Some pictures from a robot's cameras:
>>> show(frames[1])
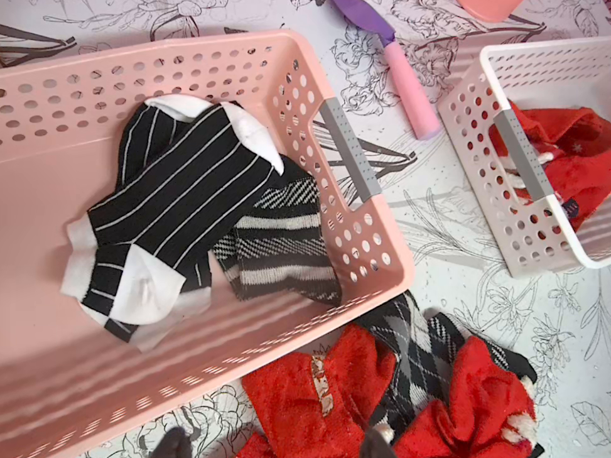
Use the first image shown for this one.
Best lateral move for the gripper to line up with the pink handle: right.
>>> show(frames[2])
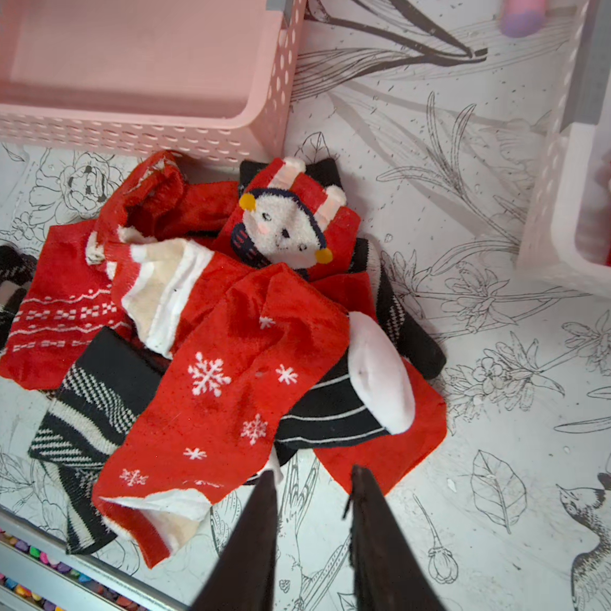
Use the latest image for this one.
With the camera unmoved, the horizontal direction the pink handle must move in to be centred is left.
